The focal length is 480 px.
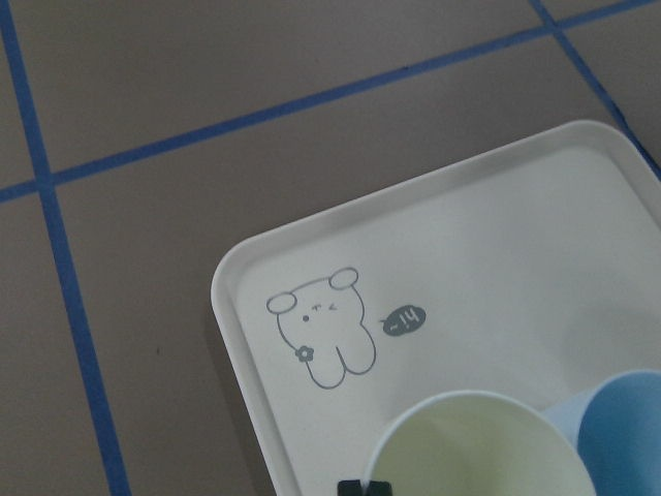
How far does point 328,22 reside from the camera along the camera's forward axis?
1.245 ft

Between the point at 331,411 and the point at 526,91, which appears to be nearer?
the point at 331,411

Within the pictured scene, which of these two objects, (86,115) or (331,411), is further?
(86,115)

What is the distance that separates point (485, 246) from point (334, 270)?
0.102 metres

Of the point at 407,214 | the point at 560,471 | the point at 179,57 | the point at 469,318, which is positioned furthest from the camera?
the point at 179,57

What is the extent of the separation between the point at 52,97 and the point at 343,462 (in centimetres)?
31.2

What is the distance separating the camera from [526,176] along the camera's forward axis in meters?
0.337

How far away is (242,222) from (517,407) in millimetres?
195

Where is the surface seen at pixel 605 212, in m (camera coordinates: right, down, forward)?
(0.189, -0.027, 0.331)

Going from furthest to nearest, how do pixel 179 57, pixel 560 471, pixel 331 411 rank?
pixel 179 57
pixel 331 411
pixel 560 471

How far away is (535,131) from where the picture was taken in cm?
35.4

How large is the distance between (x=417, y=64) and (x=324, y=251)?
17.2 cm

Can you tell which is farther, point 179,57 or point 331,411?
point 179,57

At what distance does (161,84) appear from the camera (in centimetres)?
34.8

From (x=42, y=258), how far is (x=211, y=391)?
0.135 metres

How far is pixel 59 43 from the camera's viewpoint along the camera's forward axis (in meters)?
0.356

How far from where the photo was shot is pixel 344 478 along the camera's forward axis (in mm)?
259

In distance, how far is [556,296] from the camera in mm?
306

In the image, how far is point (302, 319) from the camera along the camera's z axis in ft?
0.951

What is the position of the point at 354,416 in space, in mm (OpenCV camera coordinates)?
(13, 94, 271)

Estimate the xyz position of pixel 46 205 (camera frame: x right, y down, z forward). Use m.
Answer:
(-0.183, -0.029, 0.309)

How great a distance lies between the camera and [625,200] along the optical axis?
13.19 inches

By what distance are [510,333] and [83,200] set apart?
0.284 meters
